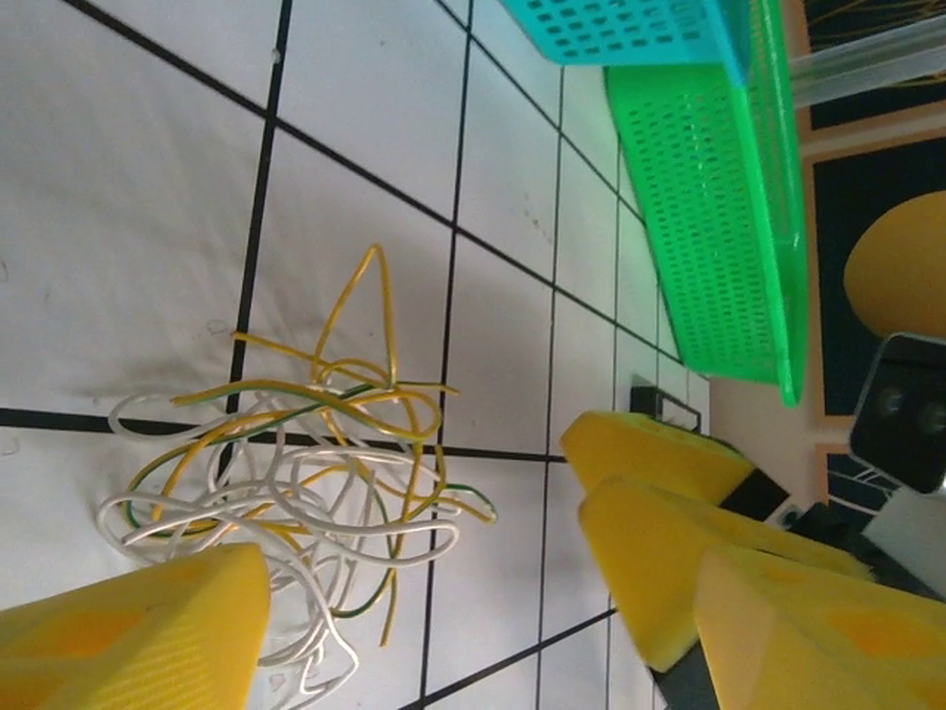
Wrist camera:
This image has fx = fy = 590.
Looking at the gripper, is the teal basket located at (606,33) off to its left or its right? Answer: right
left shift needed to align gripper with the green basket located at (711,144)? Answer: no
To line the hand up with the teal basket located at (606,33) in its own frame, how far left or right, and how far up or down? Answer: right 0.069 m, up 0.090 m
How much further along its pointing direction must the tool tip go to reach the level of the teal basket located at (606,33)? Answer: 0.283 m
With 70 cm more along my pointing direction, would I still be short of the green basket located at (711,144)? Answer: no
